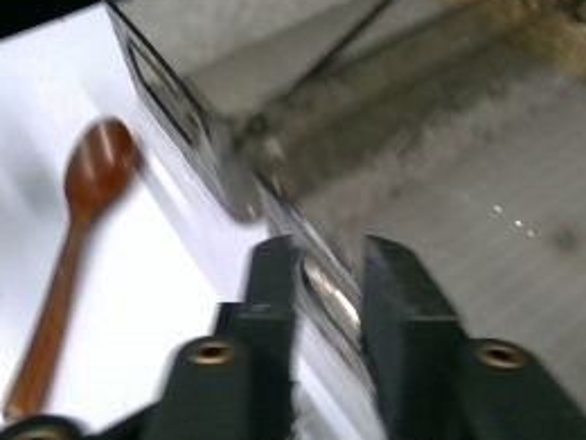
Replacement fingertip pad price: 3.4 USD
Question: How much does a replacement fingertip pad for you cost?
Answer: A replacement fingertip pad costs 3.4 USD.

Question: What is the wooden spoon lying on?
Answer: A white surface

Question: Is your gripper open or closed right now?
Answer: My gripper is partly open, with a gap between its two black fingers.

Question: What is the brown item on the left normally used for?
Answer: Stirring or eating food

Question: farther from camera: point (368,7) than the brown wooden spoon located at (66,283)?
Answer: yes

